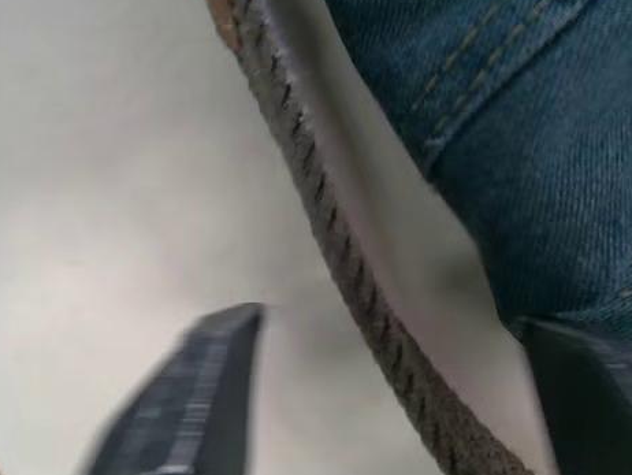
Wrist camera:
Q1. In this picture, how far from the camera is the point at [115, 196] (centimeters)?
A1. 11.1 centimeters

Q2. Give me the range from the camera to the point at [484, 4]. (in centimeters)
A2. 10.0 centimeters

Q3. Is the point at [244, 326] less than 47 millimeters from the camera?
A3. no

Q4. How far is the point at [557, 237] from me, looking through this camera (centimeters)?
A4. 9.9 centimeters

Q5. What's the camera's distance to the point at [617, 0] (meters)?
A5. 0.097 meters

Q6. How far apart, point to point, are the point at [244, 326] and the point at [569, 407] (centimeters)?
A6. 5.0 centimeters

